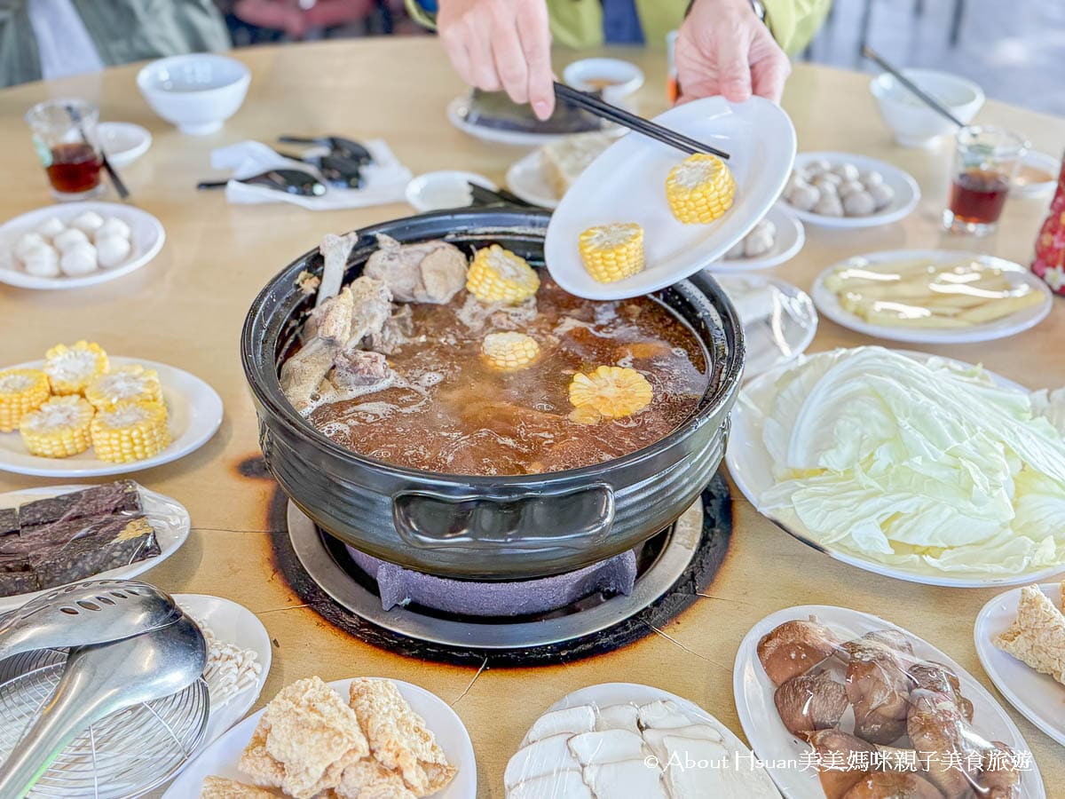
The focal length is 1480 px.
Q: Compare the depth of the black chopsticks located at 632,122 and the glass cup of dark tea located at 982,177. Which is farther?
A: The glass cup of dark tea
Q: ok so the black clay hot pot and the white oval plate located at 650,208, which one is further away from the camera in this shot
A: The white oval plate
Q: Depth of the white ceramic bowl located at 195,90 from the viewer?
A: About 165.7cm
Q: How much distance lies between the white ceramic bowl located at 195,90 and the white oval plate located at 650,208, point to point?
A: About 70.8cm
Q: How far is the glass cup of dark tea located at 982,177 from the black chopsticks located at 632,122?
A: About 45.4cm
